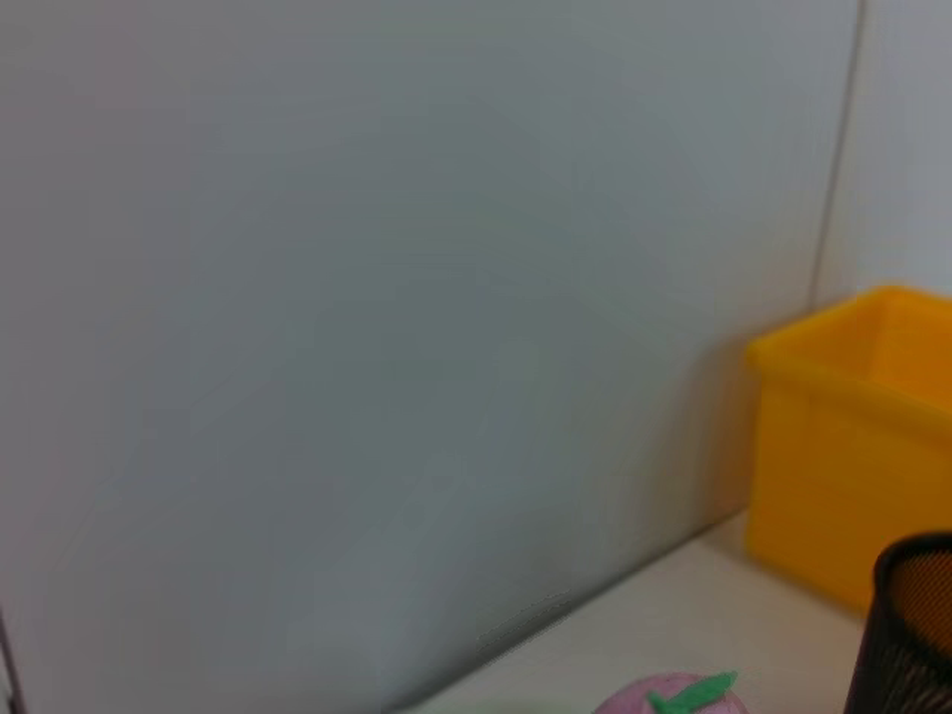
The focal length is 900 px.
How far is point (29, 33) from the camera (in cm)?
21.0
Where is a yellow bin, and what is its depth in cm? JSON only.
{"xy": [856, 439], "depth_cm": 39.3}
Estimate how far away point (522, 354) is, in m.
0.353
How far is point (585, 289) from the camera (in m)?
0.362
